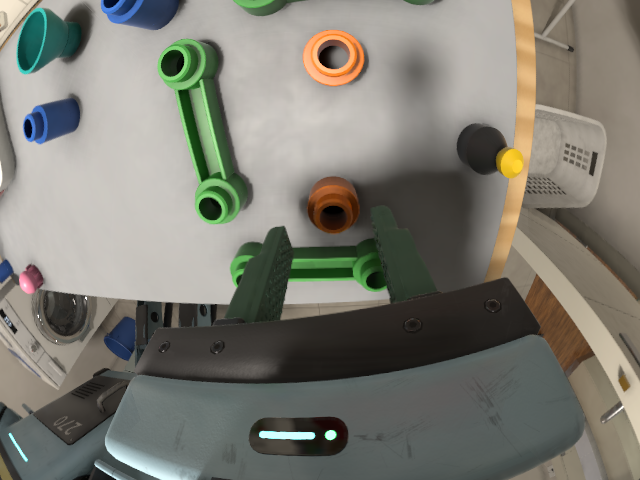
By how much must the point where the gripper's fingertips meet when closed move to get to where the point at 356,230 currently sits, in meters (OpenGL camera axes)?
(0.022, 0.002, -0.048)

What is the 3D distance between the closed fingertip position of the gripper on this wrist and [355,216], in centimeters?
2.8

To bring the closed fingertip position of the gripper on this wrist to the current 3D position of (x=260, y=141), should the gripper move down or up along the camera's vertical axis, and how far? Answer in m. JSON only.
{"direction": "up", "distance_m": 0.061}

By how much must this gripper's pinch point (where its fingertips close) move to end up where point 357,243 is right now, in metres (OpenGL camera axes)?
(0.023, -0.008, -0.054)

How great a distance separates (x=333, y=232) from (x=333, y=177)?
0.128 feet

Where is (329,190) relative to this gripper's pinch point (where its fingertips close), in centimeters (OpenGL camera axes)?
(0.0, 2.6, -1.1)

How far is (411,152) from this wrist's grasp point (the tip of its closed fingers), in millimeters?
80

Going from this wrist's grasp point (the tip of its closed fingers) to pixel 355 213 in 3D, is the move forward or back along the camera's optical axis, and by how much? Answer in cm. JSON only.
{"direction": "forward", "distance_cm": 1.9}

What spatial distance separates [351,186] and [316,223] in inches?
1.46

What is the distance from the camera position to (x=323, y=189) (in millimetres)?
164

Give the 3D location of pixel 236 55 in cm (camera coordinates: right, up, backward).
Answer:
(-5.4, 11.9, -13.7)

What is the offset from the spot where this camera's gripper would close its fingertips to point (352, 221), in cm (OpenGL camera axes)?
(1.5, 0.7, -2.2)

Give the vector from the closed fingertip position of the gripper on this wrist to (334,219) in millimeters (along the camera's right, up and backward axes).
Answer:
(4, 9, -26)

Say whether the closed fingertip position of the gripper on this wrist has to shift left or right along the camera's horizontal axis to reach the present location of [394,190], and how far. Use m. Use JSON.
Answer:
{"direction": "right", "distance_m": 0.047}

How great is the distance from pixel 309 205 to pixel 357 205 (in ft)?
0.101

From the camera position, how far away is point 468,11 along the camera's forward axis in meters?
0.110

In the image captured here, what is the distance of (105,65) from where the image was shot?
0.426 ft

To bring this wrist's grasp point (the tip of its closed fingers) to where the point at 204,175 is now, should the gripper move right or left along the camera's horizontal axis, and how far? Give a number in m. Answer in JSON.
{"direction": "left", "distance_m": 0.087}

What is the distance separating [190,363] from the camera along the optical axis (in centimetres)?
6.0

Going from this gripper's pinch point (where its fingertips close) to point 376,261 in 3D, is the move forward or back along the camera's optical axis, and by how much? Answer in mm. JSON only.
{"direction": "forward", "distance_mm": 33}
